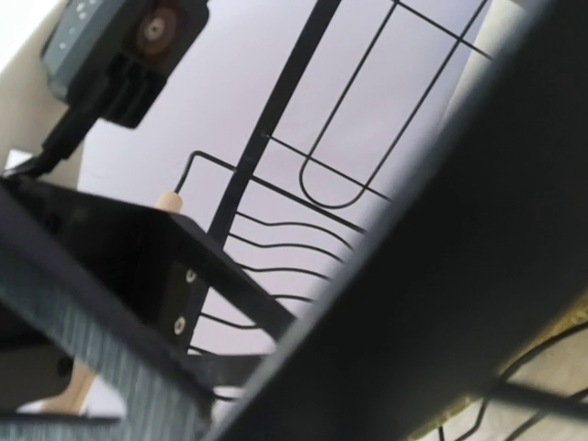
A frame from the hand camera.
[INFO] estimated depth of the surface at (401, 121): 18.4 inches
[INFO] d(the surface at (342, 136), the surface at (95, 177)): 9.9 inches
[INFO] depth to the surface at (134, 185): 17.7 inches
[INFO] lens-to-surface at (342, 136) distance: 18.3 inches
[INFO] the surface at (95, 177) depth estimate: 17.5 inches
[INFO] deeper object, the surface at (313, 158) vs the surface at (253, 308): the surface at (313, 158)
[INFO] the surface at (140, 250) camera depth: 6.6 inches
